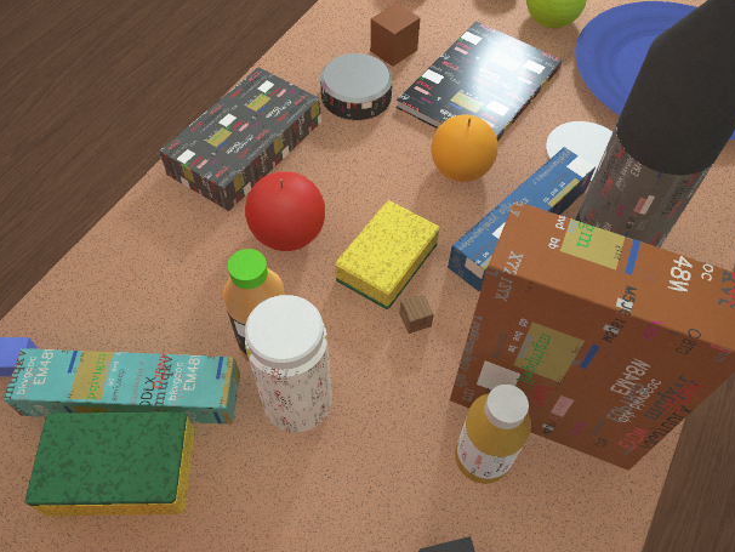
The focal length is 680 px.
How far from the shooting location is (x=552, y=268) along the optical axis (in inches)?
17.12

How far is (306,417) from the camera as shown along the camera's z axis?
56.9 cm

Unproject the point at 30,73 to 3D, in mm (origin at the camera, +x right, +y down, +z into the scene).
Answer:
(-915, -550, 1892)

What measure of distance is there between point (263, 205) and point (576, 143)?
378 mm

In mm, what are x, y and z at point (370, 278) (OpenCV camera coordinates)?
(3, 3, 652)

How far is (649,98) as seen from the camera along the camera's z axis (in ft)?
1.75

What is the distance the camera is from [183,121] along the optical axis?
1799 mm

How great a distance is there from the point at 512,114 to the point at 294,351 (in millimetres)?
458

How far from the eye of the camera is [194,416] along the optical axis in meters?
0.59

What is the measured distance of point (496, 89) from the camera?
828mm

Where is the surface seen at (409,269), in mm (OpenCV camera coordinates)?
(41, -6, 664)

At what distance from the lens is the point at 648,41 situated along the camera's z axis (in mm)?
896

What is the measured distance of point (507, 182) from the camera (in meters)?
0.76

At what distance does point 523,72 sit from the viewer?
2.775ft

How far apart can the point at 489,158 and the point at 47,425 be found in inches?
19.22

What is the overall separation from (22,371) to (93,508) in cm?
13.7
